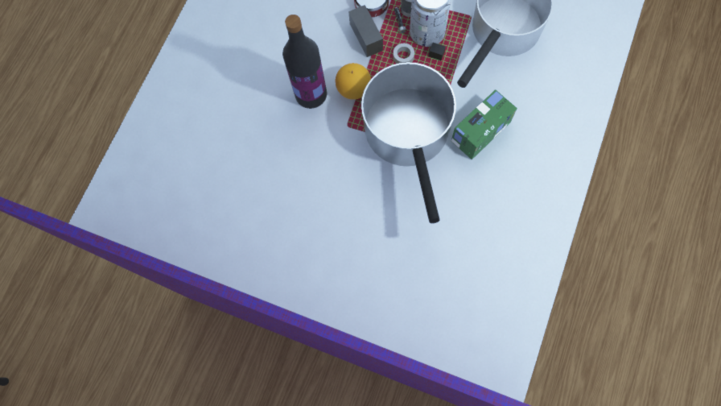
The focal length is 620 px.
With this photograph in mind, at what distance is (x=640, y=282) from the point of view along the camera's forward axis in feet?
7.357

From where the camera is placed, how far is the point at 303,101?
1.416 meters

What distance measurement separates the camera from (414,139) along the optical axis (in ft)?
4.630

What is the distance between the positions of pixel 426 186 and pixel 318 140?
313mm

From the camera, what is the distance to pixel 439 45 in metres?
1.452

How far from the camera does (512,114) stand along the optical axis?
1358 mm

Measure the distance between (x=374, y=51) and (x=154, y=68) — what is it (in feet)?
1.749

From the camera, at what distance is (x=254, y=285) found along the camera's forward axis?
1.334 metres

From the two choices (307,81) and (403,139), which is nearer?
(307,81)

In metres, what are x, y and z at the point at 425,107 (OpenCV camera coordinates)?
(0.150, -0.220, 1.433)

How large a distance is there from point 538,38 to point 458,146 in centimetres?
33.0

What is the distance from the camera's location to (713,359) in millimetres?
2157

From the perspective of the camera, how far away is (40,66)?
259.2 centimetres

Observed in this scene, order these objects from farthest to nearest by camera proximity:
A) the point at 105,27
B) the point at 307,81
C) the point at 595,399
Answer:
the point at 105,27, the point at 595,399, the point at 307,81

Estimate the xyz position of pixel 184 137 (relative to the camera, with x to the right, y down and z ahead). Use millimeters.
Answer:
(-409, -152, 1440)

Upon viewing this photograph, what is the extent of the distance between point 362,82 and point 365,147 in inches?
5.76

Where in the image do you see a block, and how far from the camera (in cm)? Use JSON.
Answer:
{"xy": [365, 31], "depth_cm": 144.1}

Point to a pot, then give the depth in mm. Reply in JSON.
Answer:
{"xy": [409, 119], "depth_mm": 1426}
